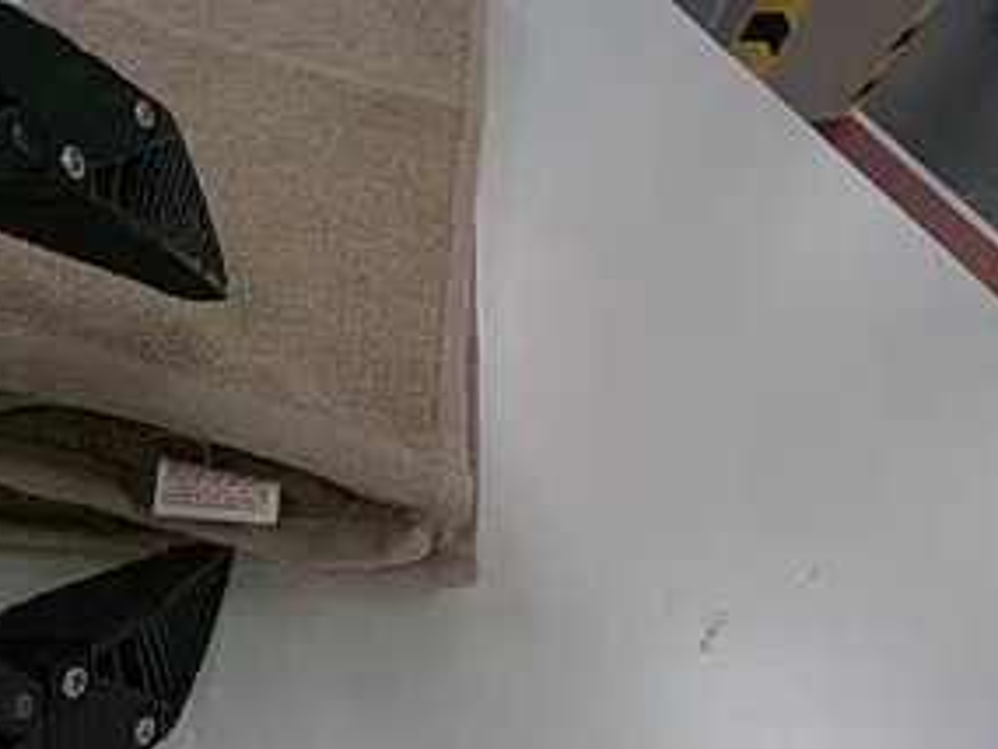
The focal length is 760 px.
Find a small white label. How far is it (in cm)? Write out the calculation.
Position in the image: (215, 495)
Endpoints: (154, 487), (279, 501)
Size in the image = √((279 - 154)² + (501 - 487)²) = 126 px
True size ≈ 2.9 cm
Distance from the camera = focal length · true size / size in the image = 760 · 2.9 / 126 = 17.5 cm
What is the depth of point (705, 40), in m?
0.517
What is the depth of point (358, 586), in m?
0.203
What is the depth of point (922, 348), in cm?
37.2
